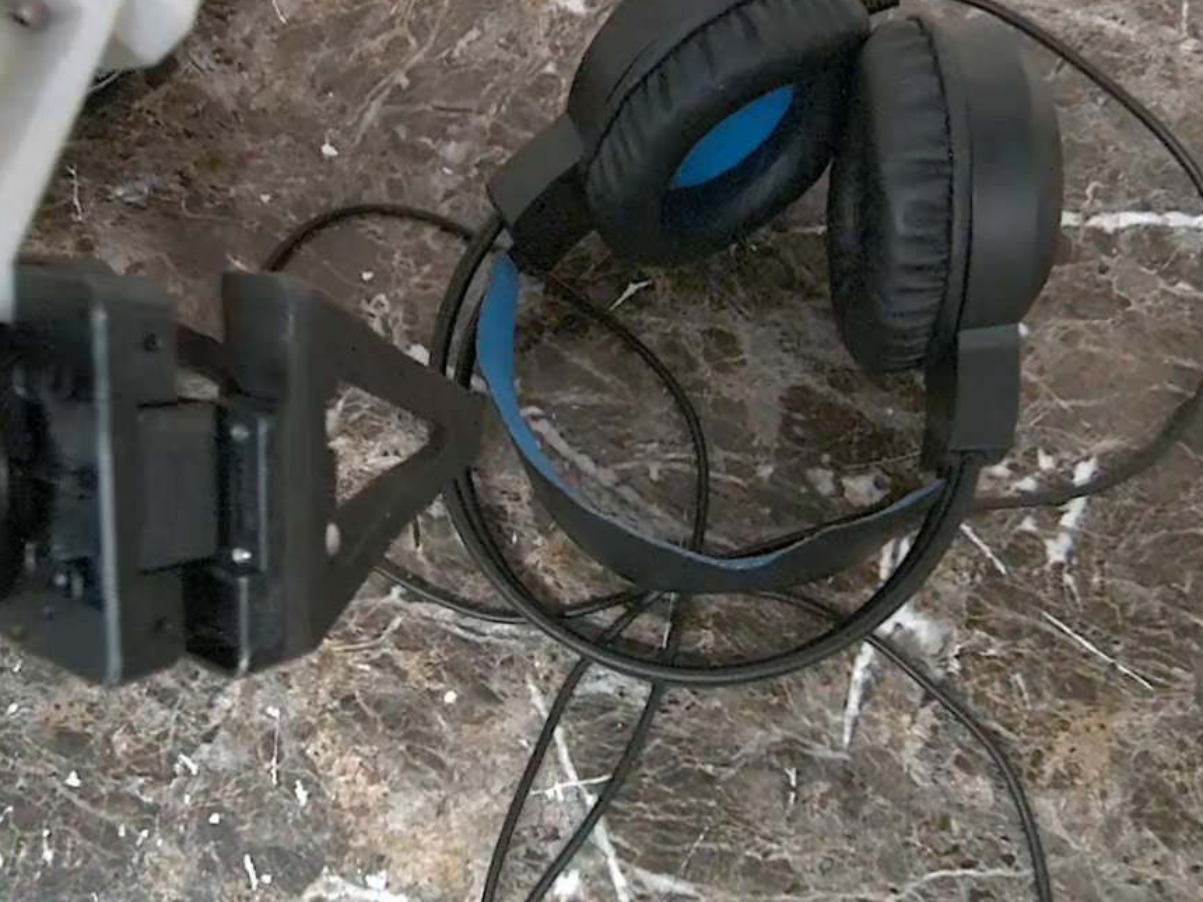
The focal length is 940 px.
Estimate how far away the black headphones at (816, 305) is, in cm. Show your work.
Real size ≈ 16.9 cm
Edge pixels: (558, 120), (1010, 444)
Size in the image = √((1010 − 558)² + (444 − 120)²) = 556 px
Distance = focal length × real size / size in the image = 940 × 16.9 / 556 = 28.6 cm
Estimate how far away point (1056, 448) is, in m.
0.329
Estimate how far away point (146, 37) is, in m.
0.181
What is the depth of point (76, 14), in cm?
16.5
